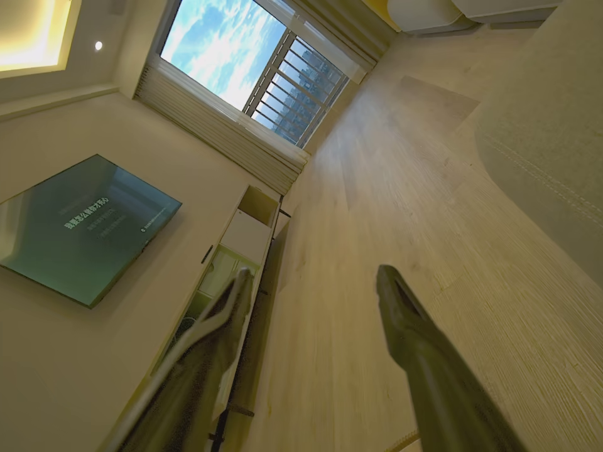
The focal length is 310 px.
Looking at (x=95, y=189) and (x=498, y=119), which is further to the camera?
(x=95, y=189)

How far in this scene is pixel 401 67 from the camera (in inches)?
88.18

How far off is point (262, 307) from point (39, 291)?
118.8 centimetres

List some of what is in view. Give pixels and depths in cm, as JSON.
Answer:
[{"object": "seat", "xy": [602, 125], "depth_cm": 21.2}]

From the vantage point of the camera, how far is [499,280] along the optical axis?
25.55 inches

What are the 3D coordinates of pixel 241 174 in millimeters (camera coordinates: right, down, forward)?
(-681, -589, 3604)

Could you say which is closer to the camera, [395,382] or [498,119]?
[498,119]

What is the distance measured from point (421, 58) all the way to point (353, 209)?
3.700 ft

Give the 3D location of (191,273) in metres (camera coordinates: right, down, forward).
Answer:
(-0.733, 0.320, 2.112)

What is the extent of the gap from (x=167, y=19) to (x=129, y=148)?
1.43m

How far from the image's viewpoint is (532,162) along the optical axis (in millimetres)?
270

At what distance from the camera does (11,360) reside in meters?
1.25

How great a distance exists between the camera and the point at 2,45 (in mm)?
2140

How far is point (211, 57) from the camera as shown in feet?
11.16

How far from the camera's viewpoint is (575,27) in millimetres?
282

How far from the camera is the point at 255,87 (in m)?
3.53

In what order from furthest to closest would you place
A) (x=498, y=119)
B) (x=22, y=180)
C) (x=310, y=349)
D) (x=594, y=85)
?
1. (x=22, y=180)
2. (x=310, y=349)
3. (x=498, y=119)
4. (x=594, y=85)

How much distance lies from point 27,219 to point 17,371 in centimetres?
81.4
